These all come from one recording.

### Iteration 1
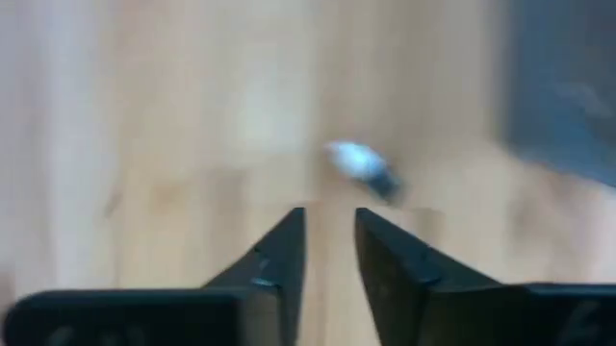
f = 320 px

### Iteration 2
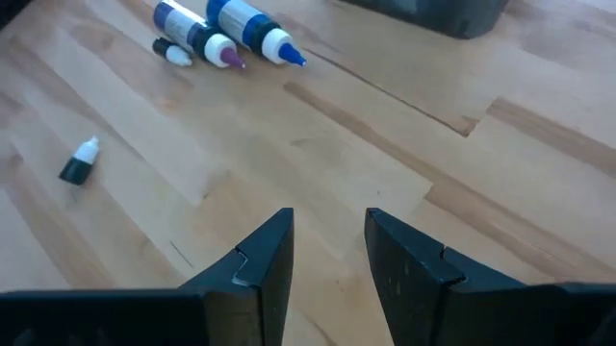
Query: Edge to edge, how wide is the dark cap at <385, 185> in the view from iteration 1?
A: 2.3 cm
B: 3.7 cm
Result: A
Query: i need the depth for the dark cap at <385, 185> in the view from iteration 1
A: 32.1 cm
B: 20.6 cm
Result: B
